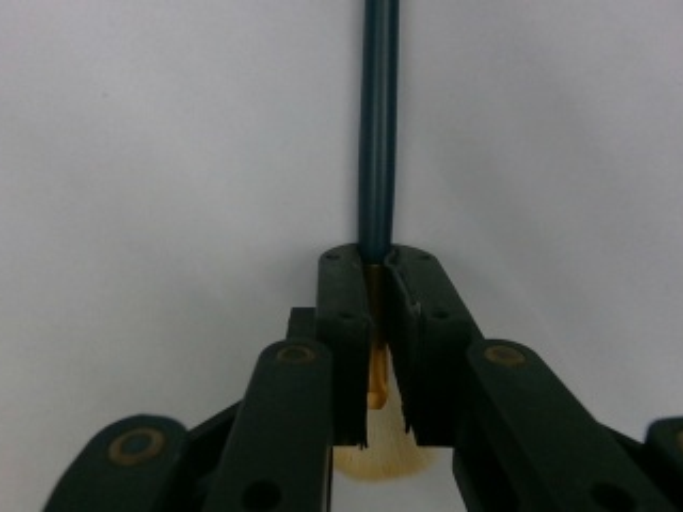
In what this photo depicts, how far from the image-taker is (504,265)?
0.112 meters

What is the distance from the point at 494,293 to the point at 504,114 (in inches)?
1.65

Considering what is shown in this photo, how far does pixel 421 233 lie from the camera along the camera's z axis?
0.354 ft

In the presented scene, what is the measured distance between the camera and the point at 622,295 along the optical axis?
0.118 m

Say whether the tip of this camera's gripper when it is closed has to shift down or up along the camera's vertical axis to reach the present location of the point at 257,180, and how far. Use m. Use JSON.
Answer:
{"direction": "up", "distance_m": 0.023}

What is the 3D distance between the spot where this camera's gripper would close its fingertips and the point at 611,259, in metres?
0.060

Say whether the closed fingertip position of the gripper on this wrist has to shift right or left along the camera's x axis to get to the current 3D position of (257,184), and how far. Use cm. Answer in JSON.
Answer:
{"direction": "left", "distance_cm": 2.6}

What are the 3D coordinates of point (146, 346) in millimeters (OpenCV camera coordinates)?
(-46, 21, 107)

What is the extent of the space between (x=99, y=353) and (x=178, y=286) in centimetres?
2.5

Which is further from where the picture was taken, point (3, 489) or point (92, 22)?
point (3, 489)

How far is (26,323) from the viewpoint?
103 mm

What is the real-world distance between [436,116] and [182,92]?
0.055 metres

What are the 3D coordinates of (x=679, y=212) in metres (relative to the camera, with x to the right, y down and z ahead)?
(0.083, -0.011, 0.114)

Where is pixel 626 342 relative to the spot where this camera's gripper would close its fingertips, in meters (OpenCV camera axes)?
(0.067, 0.016, 0.008)

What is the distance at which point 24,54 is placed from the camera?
0.299 feet

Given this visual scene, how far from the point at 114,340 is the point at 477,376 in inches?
3.26

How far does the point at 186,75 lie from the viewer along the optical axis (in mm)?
95

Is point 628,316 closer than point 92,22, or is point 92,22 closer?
point 92,22

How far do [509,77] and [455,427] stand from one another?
7.5 centimetres

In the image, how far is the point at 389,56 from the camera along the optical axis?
8.9 cm

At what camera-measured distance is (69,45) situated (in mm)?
92

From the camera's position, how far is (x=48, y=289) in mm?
102

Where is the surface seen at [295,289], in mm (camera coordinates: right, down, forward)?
(-11, 8, 108)

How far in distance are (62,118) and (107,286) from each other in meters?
0.037
